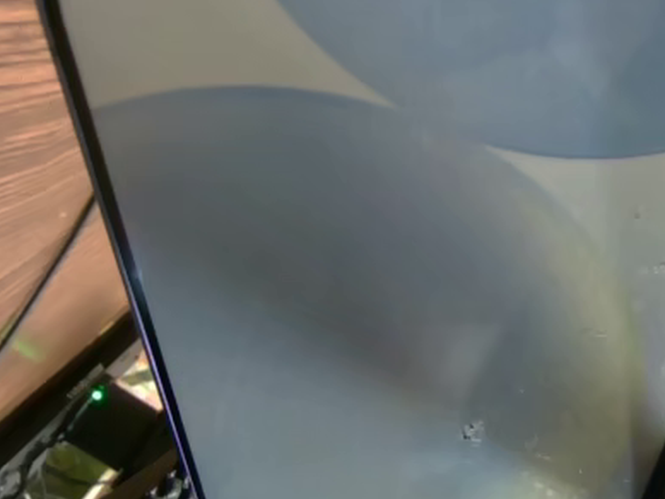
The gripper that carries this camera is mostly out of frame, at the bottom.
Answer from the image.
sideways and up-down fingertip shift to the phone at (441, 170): 0.2 inches right; 2.2 inches up
